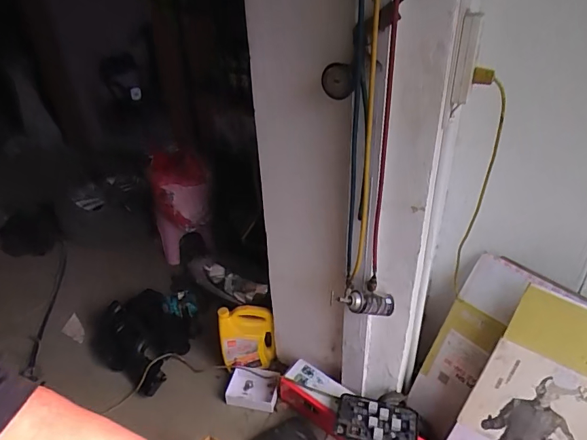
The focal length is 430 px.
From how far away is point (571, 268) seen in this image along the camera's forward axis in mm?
1220

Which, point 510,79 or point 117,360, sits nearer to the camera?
point 510,79

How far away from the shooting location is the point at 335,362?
1.470 meters

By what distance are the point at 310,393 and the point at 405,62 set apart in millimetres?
1084

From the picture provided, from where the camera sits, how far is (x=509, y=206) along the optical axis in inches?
46.09

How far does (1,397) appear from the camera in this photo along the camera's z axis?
34.9cm

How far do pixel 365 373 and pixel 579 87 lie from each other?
0.979 metres

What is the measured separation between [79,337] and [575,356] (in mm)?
1757

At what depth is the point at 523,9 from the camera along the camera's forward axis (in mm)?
871

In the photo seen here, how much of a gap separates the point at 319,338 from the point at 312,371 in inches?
4.45

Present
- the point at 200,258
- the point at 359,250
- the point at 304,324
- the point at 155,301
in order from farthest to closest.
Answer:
1. the point at 200,258
2. the point at 155,301
3. the point at 304,324
4. the point at 359,250

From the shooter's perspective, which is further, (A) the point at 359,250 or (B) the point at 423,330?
(B) the point at 423,330

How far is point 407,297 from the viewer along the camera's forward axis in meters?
1.215

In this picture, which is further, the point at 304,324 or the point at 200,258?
the point at 200,258

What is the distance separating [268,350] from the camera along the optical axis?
1718mm

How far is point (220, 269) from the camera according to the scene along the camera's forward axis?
196.2 centimetres

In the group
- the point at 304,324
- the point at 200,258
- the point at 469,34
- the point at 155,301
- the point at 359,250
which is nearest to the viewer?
the point at 469,34

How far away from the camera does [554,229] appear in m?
1.185

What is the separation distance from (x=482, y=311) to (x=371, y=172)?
57.3 centimetres

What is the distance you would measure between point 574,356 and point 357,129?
2.721ft

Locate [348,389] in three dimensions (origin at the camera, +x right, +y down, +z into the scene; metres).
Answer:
(0.181, 0.553, 1.420)

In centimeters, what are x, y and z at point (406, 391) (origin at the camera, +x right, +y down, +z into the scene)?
(39.8, 60.3, 152.9)

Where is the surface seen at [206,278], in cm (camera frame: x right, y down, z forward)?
(-39.8, 26.7, 199.9)
